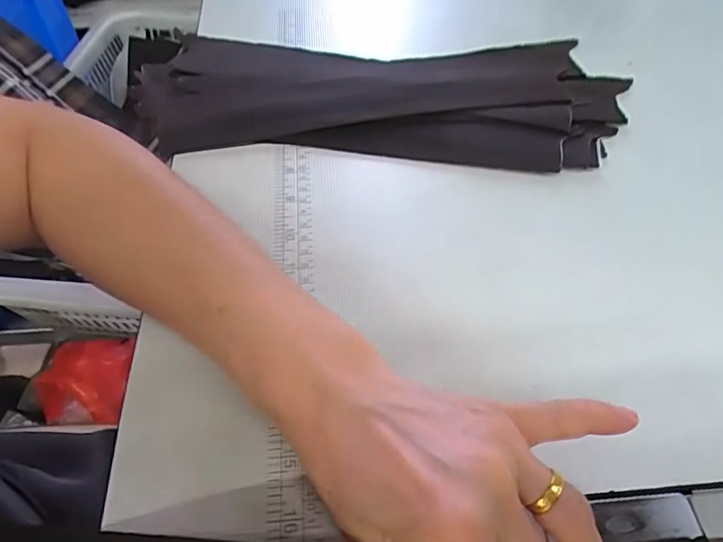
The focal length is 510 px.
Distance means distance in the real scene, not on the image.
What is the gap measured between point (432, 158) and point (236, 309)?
0.18 metres

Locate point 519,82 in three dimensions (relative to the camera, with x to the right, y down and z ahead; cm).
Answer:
(11.6, -13.8, 37.4)

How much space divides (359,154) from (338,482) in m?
0.21

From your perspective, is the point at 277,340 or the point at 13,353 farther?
the point at 13,353

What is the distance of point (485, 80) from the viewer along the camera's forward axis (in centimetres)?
37.2

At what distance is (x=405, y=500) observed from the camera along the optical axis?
0.16 m

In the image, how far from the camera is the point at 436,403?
0.629 ft

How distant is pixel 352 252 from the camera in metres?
0.29

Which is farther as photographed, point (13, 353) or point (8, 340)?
point (13, 353)

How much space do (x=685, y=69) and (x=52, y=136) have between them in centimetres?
45.9

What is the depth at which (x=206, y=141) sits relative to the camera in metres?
0.33

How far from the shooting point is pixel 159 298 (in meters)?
0.22

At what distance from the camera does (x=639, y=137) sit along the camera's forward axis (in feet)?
1.19

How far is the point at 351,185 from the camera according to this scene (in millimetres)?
322

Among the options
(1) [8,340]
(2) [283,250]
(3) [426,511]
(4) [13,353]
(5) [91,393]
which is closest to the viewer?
(3) [426,511]

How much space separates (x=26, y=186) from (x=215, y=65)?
0.19 meters

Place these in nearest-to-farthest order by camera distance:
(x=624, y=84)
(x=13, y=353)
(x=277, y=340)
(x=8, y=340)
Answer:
1. (x=277, y=340)
2. (x=624, y=84)
3. (x=8, y=340)
4. (x=13, y=353)

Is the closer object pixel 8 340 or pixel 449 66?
pixel 449 66

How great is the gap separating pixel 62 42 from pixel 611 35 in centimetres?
70.7

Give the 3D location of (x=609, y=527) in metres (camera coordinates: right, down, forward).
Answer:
(0.101, 0.104, 0.207)

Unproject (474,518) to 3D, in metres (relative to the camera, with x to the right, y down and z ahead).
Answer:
(0.033, 0.073, 0.151)

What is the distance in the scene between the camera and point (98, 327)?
48.8 cm

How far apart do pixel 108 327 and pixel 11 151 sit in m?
0.29
